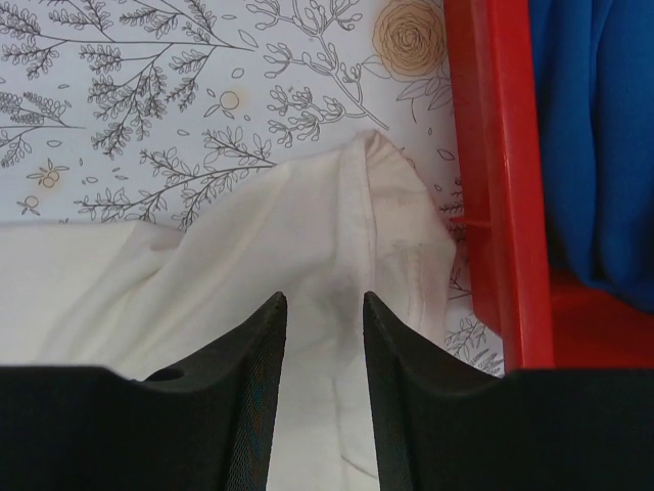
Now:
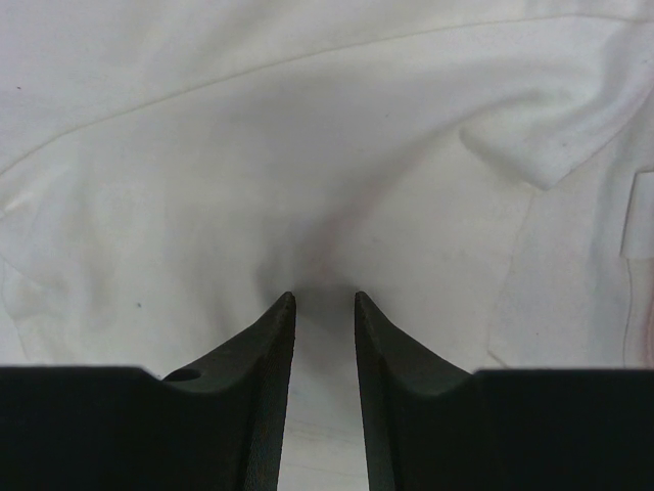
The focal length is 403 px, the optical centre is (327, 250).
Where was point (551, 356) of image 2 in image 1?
hidden
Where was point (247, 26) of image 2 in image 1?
[108, 149]
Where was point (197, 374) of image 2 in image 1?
on the gripper
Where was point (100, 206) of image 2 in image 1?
[23, 295]
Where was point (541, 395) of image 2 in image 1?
on the gripper
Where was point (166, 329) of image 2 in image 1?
hidden
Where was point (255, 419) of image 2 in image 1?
on the gripper
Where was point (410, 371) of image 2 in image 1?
on the gripper
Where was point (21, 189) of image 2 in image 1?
out of view
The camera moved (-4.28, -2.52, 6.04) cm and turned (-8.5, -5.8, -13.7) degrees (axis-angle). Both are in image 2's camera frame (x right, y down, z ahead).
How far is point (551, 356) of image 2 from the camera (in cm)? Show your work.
Match in image 1: hidden, so can't triangulate
Depth by eye ≈ 15.9 cm
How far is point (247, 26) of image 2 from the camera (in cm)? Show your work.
Match in image 1: (108, 149)
Lens distortion: small
With the camera's turn undone = (108, 149) rotated by (8.5, 5.8, 13.7) degrees = (184, 43)
Parallax in x = 184 − 247 = -63 px
Pixels from centre = 184 − 327 = -143 px
Depth = (focal length × move right − pixels from centre × move ahead) / parallax = (403 × (-4.28) − (-143) × 6.04) / (-63) = (-1724.84 − (-863.72)) / (-63) = -861.12 / (-63) = 13.7 cm
